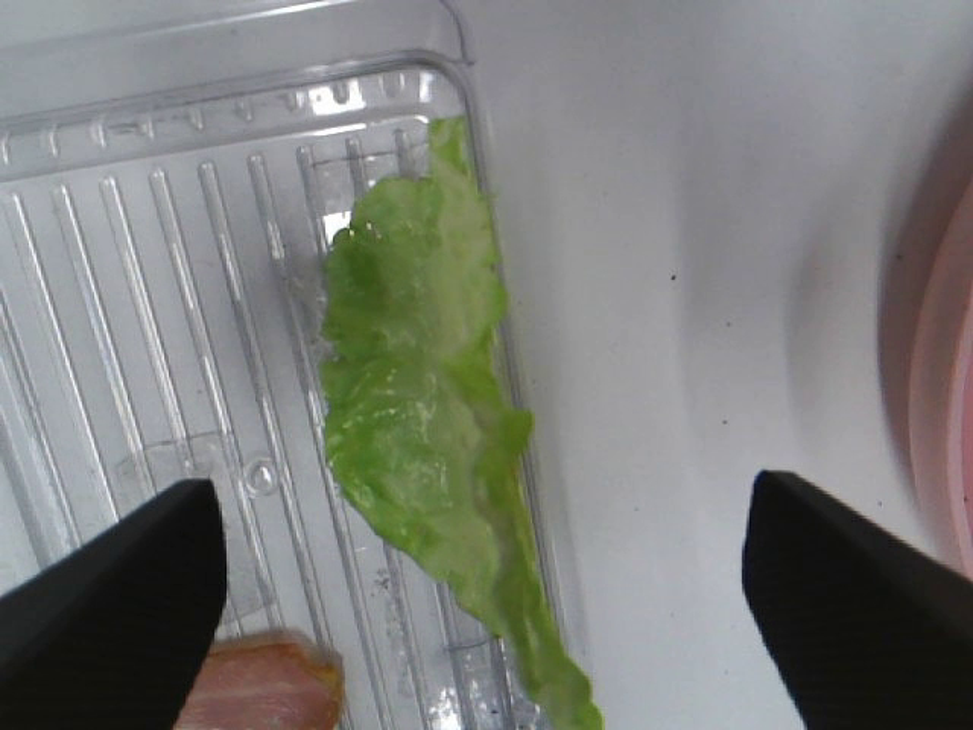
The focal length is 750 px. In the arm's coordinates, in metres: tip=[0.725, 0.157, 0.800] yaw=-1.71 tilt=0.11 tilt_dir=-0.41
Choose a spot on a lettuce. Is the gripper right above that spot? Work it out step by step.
Lettuce: pixel (418, 412)
Going straight down, the gripper lands at: (472, 415)
Offset right in the image ≈ -0.013 m
Offset up in the image ≈ -0.001 m
Image right, in the arm's axes = (cos(yaw), sin(yaw)) = (cos(-1.71), sin(-1.71)) = (-0.139, -0.990)
Image up, in the arm's axes = (-sin(yaw), cos(yaw)) = (0.990, -0.139)
Move = offset right × image right + offset up × image up = -0.013 × (-0.139, -0.990) + (-0.001) × (0.990, -0.139) = (0.001, 0.013) m
Goal = tip + move = (0.725, 0.157) + (0.001, 0.013) = (0.726, 0.170) m
Length of the move = √(0.001² + 0.013²) = 0.013 m
Lined up (within 0.02 m)? 0.013 < 0.02, so yes
